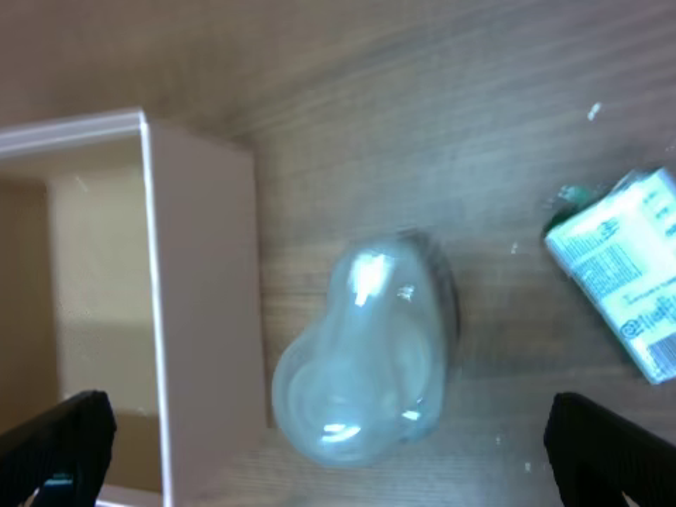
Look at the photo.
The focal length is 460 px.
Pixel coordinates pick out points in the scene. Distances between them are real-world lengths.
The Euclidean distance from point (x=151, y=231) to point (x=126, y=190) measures 151 millimeters.
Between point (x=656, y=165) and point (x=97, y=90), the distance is 364 millimeters.
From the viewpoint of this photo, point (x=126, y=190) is 329 millimeters away.
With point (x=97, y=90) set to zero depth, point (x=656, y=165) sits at -101 millimeters.
